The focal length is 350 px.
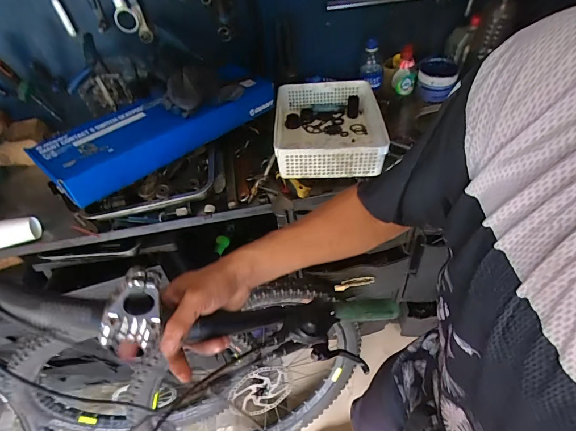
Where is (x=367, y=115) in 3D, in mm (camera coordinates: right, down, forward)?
(212, -268, 936)

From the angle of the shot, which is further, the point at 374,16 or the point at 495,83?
the point at 374,16

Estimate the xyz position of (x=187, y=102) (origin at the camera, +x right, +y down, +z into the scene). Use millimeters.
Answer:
(-208, -233, 724)

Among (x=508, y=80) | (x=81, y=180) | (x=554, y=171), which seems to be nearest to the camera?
(x=554, y=171)

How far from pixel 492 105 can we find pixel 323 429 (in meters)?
1.274

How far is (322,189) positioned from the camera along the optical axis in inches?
32.36

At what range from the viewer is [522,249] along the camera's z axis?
22.8 cm

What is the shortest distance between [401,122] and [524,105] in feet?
2.711

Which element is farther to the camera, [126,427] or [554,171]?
[126,427]

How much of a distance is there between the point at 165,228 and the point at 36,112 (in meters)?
0.549

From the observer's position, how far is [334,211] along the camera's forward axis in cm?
44.7

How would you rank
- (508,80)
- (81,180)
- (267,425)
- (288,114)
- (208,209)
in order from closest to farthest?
(508,80) → (81,180) → (208,209) → (288,114) → (267,425)

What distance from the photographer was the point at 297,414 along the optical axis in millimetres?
1196

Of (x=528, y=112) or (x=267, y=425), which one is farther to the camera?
(x=267, y=425)

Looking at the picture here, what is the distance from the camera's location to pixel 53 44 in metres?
0.879

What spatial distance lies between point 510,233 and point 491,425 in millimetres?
176

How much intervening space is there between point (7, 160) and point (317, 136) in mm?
853

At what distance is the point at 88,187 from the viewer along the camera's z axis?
25.15 inches

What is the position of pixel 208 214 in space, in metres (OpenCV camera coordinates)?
(-0.177, -0.003, 0.784)

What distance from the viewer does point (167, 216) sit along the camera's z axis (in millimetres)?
805

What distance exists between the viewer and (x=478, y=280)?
0.272 m

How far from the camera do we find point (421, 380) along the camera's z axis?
0.517m
